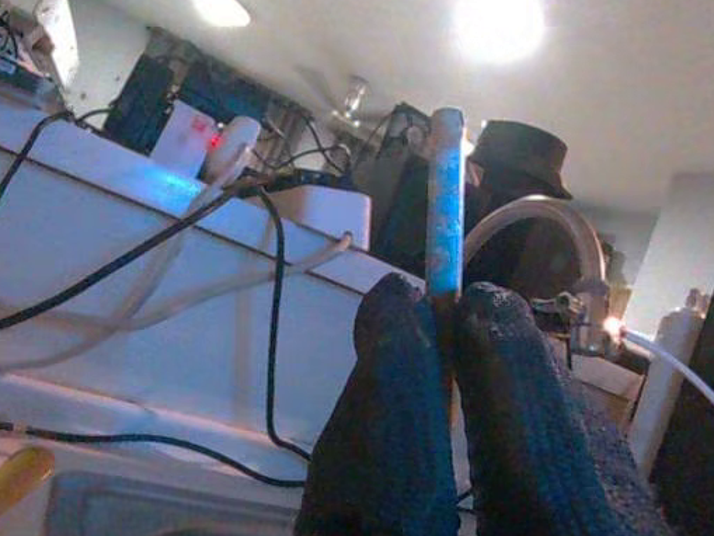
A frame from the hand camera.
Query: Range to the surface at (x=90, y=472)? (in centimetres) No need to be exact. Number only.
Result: 42
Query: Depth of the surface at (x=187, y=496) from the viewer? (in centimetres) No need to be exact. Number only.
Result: 45
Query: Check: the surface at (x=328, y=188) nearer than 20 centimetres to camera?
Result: No.
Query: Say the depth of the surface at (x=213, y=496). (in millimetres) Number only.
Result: 461
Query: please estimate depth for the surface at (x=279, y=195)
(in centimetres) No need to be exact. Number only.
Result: 52
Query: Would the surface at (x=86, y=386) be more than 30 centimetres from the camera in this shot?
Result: Yes.
